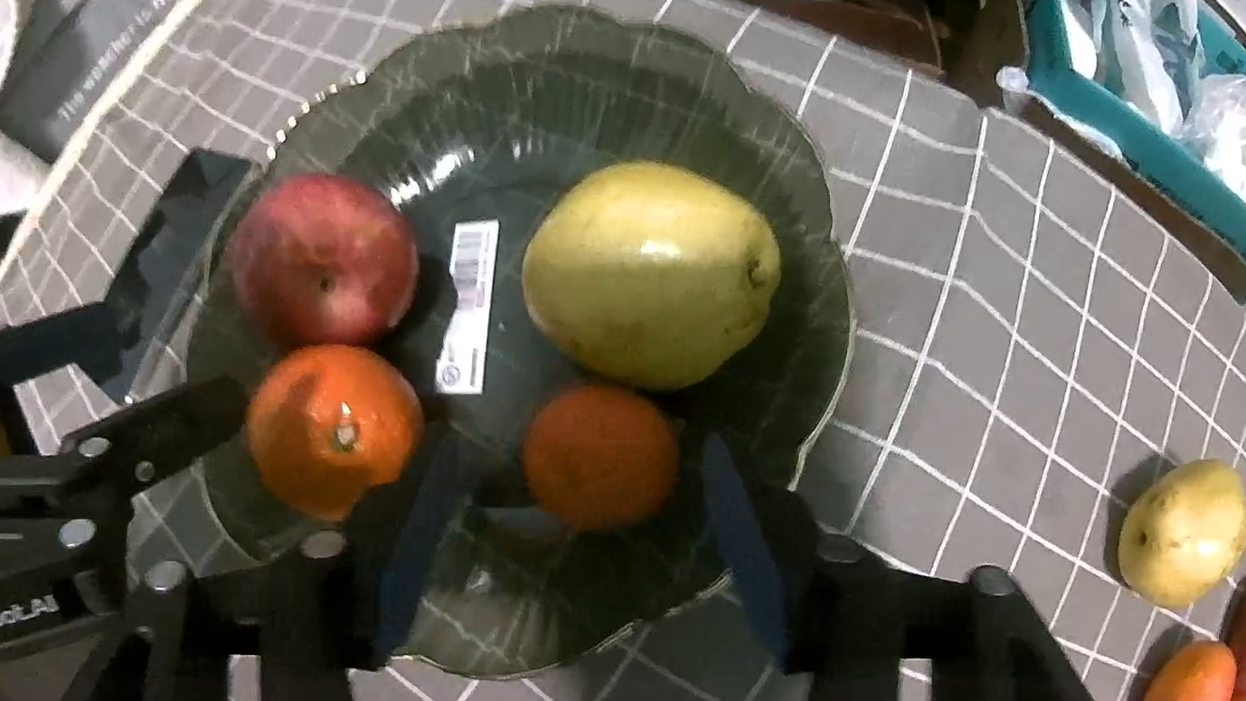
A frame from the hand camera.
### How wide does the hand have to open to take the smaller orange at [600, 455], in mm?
47 mm

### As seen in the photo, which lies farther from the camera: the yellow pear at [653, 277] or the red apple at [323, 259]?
The red apple

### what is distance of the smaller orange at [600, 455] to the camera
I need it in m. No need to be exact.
0.15 m

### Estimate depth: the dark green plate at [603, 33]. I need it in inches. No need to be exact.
8 in

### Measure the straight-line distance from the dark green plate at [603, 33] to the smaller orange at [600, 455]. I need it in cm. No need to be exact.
16 cm

